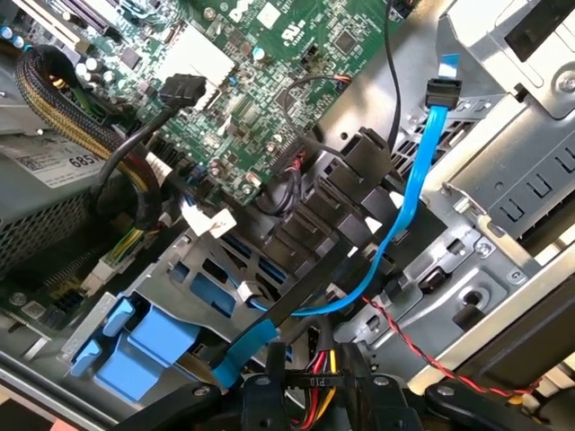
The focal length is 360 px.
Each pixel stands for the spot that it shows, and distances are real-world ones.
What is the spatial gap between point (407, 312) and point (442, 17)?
163mm

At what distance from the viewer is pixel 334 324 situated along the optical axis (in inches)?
9.04

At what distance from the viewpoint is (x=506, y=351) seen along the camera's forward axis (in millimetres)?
151

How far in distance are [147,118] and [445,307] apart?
24.6 centimetres

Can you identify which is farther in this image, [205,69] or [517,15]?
[205,69]

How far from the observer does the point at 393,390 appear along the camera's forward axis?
9.1 centimetres

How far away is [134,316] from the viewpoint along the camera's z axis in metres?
0.17

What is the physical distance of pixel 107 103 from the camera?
0.864 ft

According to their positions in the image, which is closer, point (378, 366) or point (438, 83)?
point (438, 83)

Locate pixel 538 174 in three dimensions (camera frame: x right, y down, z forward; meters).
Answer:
(0.143, -0.026, 0.199)

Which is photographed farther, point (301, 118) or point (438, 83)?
point (301, 118)

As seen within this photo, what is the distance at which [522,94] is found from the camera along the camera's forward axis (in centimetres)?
18.9

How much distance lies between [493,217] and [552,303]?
0.231 ft

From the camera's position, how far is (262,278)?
0.27 meters

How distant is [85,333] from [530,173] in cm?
25.1

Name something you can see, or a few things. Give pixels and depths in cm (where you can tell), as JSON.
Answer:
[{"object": "light-blue cable", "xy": [409, 198]}, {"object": "drive cage", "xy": [193, 247], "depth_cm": 23.2}]

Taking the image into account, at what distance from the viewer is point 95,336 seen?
0.17 meters

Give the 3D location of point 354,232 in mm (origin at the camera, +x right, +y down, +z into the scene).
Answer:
(41, 8, 214)
